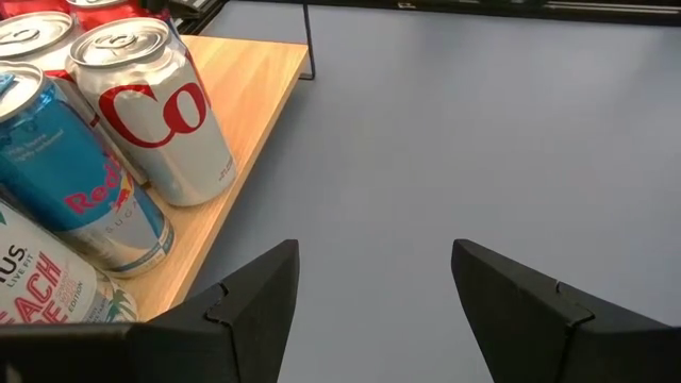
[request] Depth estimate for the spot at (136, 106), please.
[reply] 193 millimeters
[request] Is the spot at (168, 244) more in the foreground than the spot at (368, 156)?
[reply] yes
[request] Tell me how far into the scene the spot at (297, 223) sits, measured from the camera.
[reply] 309 millimeters
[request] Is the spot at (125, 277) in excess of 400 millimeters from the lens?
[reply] no
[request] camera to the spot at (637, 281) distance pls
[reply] 263 millimeters
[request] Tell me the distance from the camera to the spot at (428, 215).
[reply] 309 millimeters
